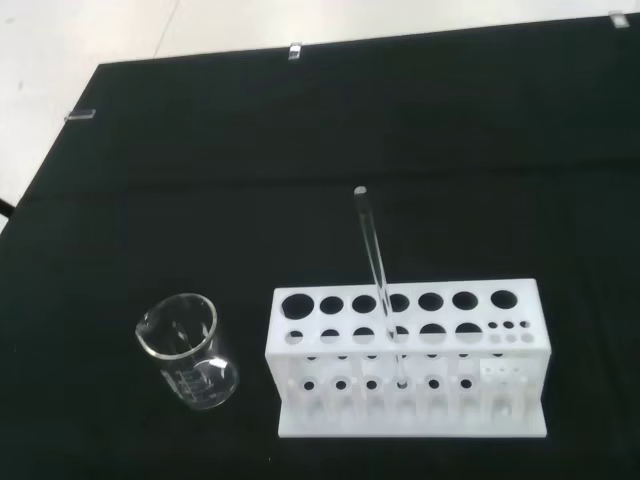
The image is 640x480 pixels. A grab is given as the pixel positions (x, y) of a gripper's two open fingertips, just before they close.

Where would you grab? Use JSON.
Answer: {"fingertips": [[352, 204], [397, 220]]}

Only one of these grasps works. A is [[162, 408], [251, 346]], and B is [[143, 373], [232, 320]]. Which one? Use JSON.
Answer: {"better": "B", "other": "slips"}

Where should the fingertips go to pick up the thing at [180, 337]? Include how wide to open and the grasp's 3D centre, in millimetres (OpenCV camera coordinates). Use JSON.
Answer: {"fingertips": [[140, 368], [232, 318]], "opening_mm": 90, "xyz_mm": [-122, 92, 548]}

